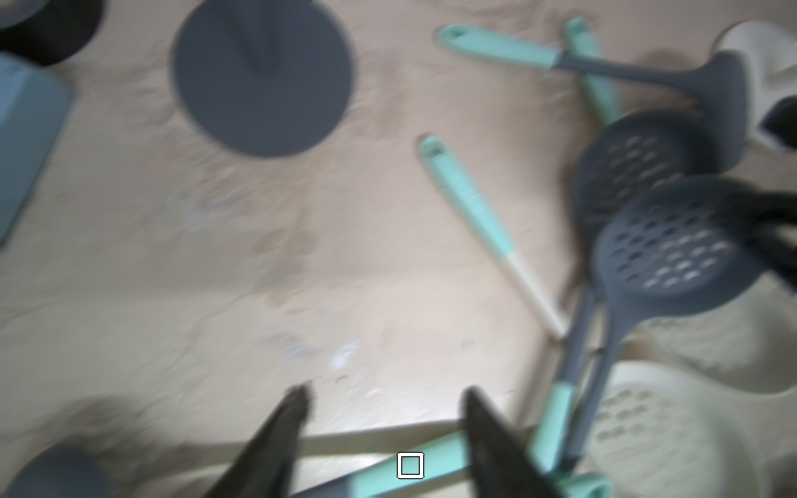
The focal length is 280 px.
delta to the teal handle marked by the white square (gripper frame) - Right 1 inch; down 5 inches; forward 2 inches.
